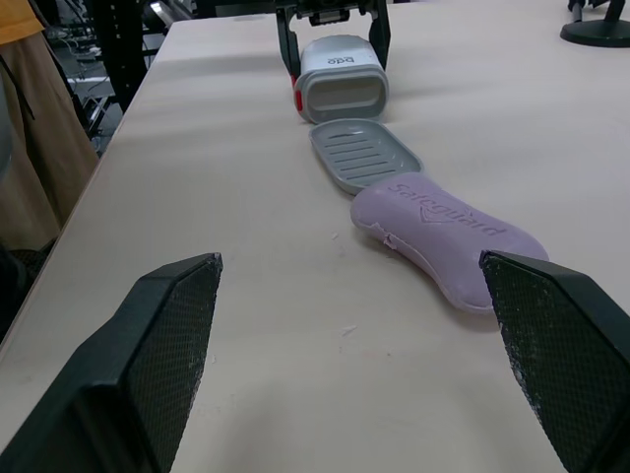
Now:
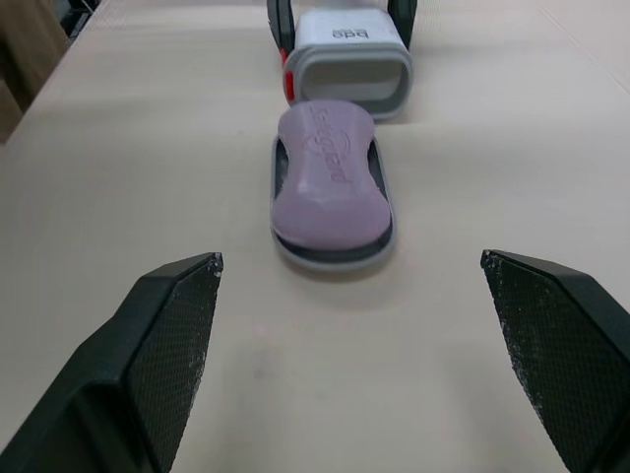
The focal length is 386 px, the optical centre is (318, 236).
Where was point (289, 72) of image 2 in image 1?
[298, 91]
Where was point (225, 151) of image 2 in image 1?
[258, 153]
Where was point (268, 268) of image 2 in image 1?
[314, 200]
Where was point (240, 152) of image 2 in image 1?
[270, 152]
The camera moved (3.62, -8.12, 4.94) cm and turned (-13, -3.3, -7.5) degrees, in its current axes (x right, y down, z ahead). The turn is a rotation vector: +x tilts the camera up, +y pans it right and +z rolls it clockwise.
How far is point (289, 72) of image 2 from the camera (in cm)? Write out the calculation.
Same point in image 1: (298, 91)
Lens distortion: small
Corrected for the turn = (298, 91) rotated by (13, 3.3, 7.5) degrees = (347, -20)
Disparity in y = -20 - 72 = -92 px
Pixels from centre = -20 - 236 = -256 px
Depth = (focal length * move down - pixels from centre * move ahead) / disparity = (386 * (-8.12) - (-256) * 4.94) / (-92) = (-3134.32 - (-1264.64)) / (-92) = -1869.68 / (-92) = 20.3 cm
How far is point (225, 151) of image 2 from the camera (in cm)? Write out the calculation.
Same point in image 1: (258, 153)
Lens distortion: small
Corrected for the turn = (258, 153) rotated by (13, 3.3, 7.5) degrees = (295, 50)
Disparity in y = 50 - 151 = -101 px
Pixels from centre = 50 - 236 = -186 px
Depth = (focal length * move down - pixels from centre * move ahead) / disparity = (386 * (-8.12) - (-186) * 4.94) / (-101) = (-3134.32 - (-918.84)) / (-101) = -2215.48 / (-101) = 21.9 cm
